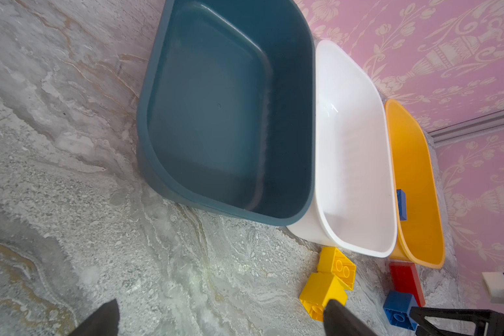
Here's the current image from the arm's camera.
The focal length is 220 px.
Q: If the gripper was sweeping leftward in the camera view to line up with the small red lego at pixel (404, 276) and stopped now, which describes its error, overshot or stopped short?
A: overshot
Q: Mirror this picture across its horizontal midline: is the white tub at pixel (348, 219) now right or left of centre?
A: right
